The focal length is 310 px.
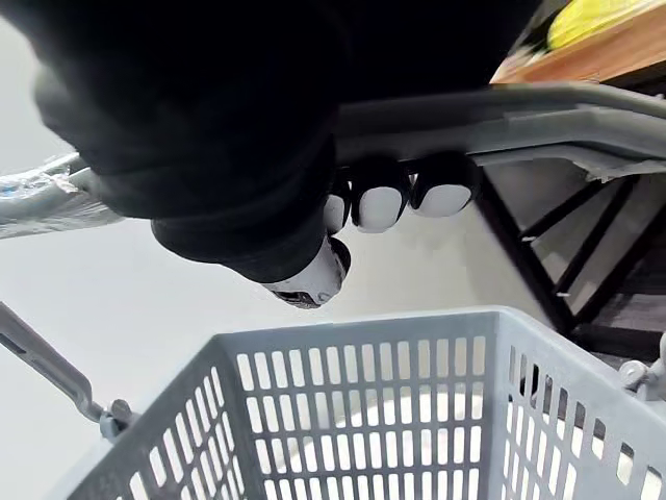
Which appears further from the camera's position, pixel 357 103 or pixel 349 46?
pixel 357 103

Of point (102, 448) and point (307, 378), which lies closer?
point (102, 448)

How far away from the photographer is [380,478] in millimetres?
309

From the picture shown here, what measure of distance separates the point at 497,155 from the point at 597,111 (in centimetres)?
3.5

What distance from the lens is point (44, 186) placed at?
11.7cm

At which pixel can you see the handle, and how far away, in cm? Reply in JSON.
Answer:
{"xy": [542, 110], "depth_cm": 11.2}

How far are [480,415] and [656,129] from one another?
0.712ft

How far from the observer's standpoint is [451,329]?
0.243 m

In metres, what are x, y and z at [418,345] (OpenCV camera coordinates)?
(0.075, 0.067, 0.247)

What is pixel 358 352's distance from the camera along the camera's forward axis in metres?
0.249

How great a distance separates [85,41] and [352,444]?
283 millimetres

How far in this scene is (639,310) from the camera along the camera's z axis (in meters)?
0.768

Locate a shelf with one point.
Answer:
[584,57]

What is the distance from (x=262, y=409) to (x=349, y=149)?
228 millimetres

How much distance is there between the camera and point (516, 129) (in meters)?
0.115

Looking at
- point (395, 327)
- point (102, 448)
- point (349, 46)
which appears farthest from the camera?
point (395, 327)

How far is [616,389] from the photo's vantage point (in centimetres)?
12.8

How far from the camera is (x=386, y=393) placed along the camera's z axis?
0.260 m

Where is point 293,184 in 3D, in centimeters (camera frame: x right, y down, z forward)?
(-0.8, -2.0, 8.3)
